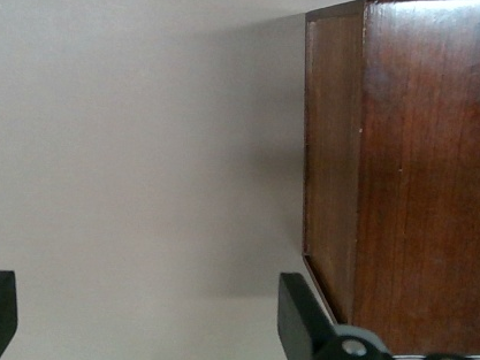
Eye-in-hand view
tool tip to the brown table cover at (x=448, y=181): 35 cm.
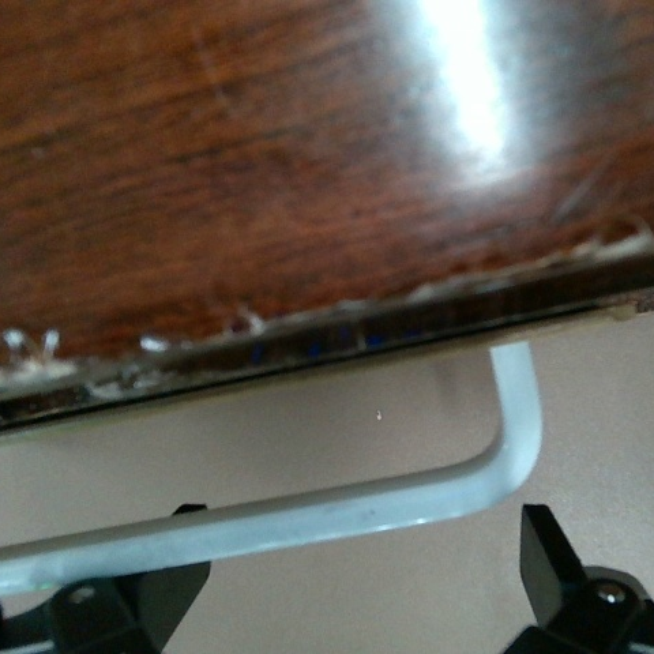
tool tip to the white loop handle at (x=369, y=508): 7 cm.
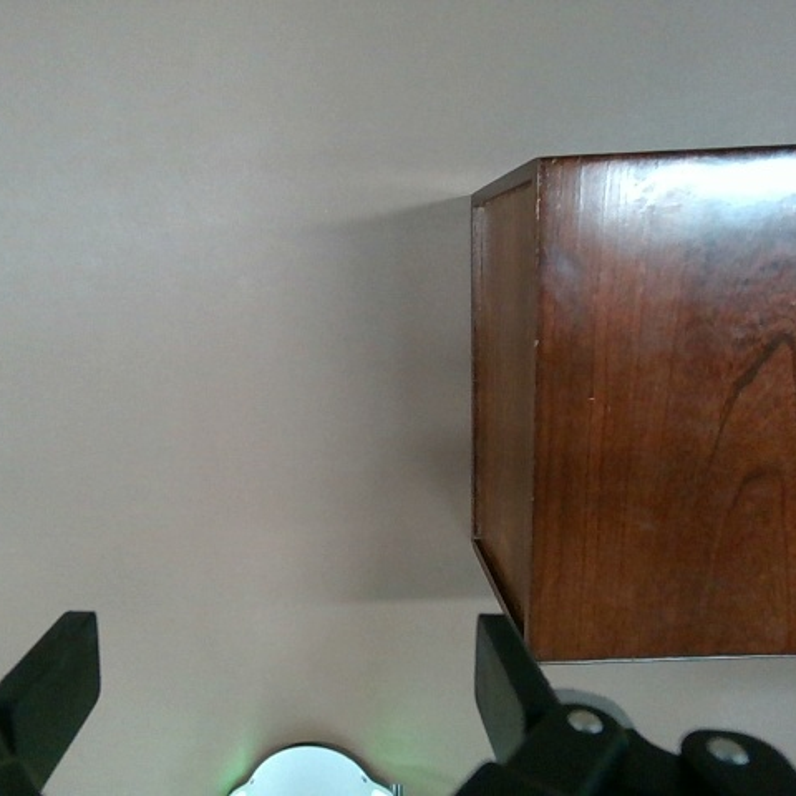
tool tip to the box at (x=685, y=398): 36 cm.
